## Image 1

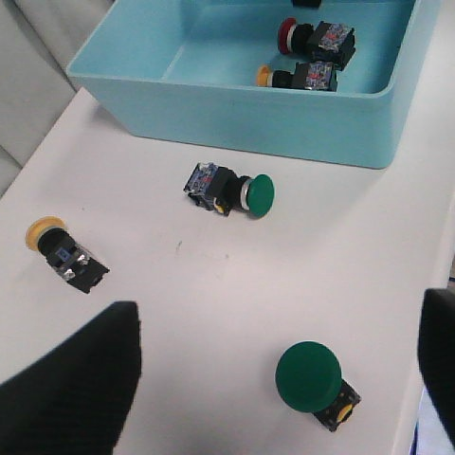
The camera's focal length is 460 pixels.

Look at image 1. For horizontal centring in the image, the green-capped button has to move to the left.
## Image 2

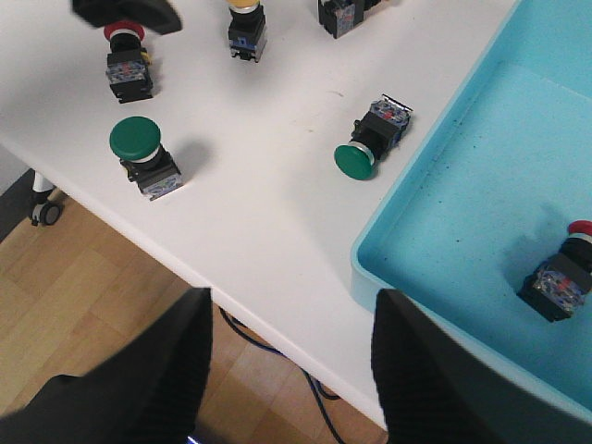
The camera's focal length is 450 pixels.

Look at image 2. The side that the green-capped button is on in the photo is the left.
